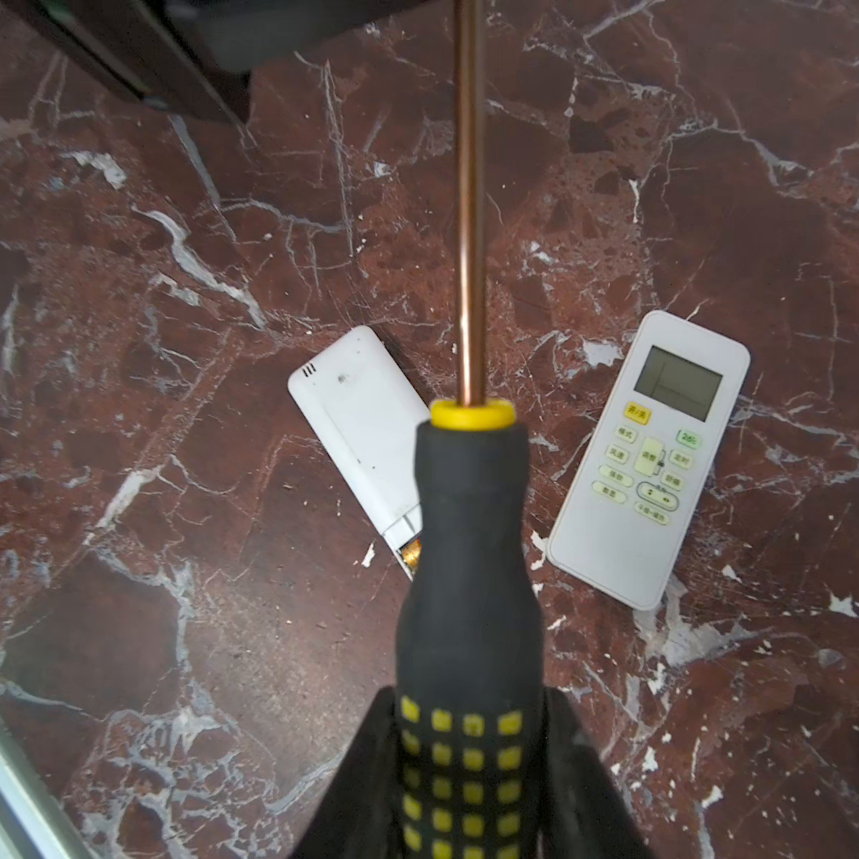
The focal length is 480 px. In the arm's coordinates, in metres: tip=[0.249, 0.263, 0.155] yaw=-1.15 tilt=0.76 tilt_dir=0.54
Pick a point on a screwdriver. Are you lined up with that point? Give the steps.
Screwdriver: at (460, 827)
Going straight down, the gripper lands at: (458, 710)
Error right in the picture ≈ 0.002 m
Error up in the picture ≈ -0.010 m
Picture right, in the arm's axes = (cos(yaw), sin(yaw)) = (cos(-1.15), sin(-1.15)) = (0.408, -0.913)
Picture up, in the arm's axes = (-sin(yaw), cos(yaw)) = (0.913, 0.408)
Move = error right × picture right + error up × picture up = 0.002 × (0.408, -0.913) + (-0.010) × (0.913, 0.408) = (-0.008, -0.006) m
Target = tip + move = (0.249, 0.263) + (-0.008, -0.006) = (0.241, 0.257) m
Distance to move = √((-0.008)² + (-0.006)²) = 0.010 m
Lined up (within 0.02 m)? 0.010 < 0.02, so yes
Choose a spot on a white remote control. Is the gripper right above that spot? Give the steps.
White remote control: at (622, 523)
Going straight down, the gripper lands at: (458, 710)
Error right in the picture ≈ 0.062 m
Error up in the picture ≈ 0.047 m
Picture right, in the arm's axes = (cos(yaw), sin(yaw)) = (cos(-1.15), sin(-1.15)) = (0.408, -0.913)
Picture up, in the arm's axes = (-sin(yaw), cos(yaw)) = (0.913, 0.408)
Move = error right × picture right + error up × picture up = 0.062 × (0.408, -0.913) + 0.047 × (0.913, 0.408) = (0.068, -0.037) m
Target = tip + move = (0.249, 0.263) + (0.068, -0.037) = (0.317, 0.226) m
Distance to move = √(0.068² + (-0.037)²) = 0.077 m
Lined up (within 0.02 m)? 0.077 ≥ 0.02, so no
